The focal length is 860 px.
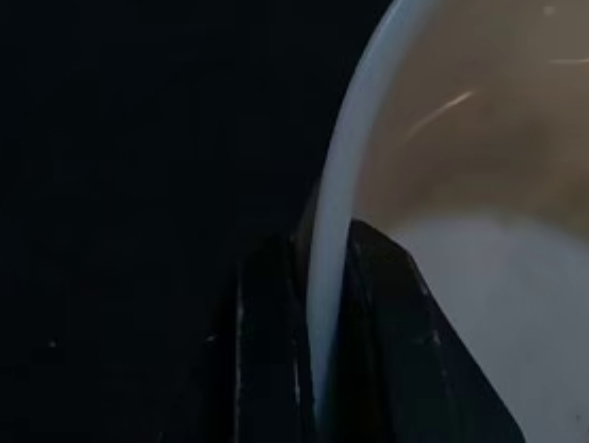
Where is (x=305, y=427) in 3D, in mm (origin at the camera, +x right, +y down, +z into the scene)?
(1, 17, 74)

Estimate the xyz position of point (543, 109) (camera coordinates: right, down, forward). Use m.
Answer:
(0.043, -0.020, 0.152)

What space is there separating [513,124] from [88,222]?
654 mm

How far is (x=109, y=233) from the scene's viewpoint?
0.771 m

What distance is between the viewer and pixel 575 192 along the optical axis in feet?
0.530

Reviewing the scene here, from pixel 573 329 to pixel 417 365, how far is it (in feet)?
0.288

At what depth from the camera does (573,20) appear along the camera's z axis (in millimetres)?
142

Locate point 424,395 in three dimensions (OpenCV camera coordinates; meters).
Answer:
(0.011, 0.014, 0.076)

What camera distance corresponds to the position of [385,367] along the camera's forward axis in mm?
77

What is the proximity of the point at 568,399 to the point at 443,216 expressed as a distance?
0.123 feet

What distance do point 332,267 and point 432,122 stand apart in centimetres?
6.0

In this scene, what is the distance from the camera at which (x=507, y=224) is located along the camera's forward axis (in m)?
0.154

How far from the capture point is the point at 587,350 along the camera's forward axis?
0.516 feet

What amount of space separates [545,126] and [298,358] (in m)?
0.092

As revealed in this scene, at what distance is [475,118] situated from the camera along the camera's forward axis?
0.145 meters

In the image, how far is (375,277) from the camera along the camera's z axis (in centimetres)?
8.6

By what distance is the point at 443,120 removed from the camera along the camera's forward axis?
0.141 meters
